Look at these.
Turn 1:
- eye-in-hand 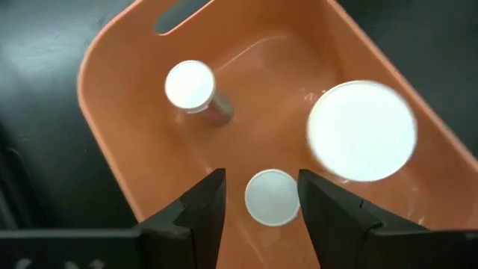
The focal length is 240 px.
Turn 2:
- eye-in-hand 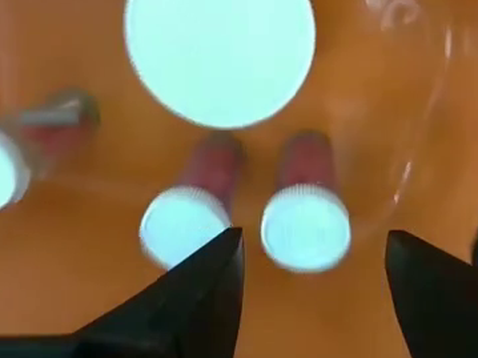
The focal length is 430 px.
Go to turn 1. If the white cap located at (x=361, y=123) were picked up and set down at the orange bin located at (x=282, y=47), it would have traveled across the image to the left.
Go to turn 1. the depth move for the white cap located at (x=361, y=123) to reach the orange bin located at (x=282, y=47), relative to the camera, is farther
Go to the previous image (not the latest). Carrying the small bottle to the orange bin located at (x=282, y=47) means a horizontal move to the right in the frame.
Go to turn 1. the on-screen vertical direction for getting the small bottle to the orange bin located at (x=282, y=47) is up
